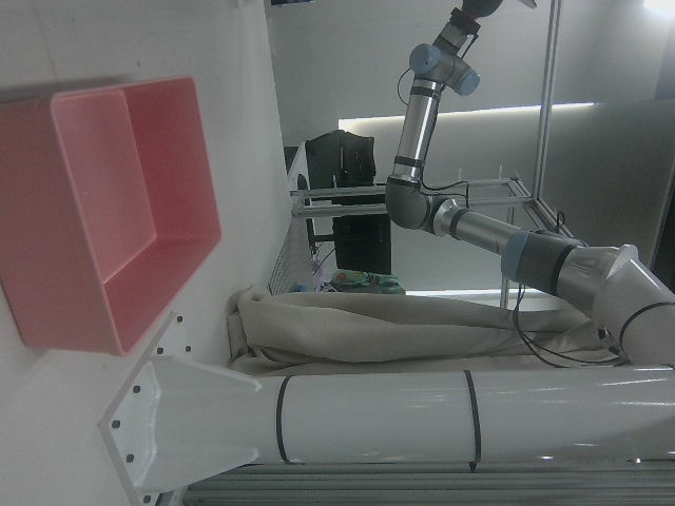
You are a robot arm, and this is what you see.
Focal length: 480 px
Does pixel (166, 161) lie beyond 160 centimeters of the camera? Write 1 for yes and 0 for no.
0

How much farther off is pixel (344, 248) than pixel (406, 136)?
around 140.9 centimeters

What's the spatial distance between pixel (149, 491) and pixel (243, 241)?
around 66.9 centimeters

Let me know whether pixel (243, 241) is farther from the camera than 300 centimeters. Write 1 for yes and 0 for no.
0

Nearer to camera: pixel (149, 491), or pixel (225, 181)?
pixel (149, 491)

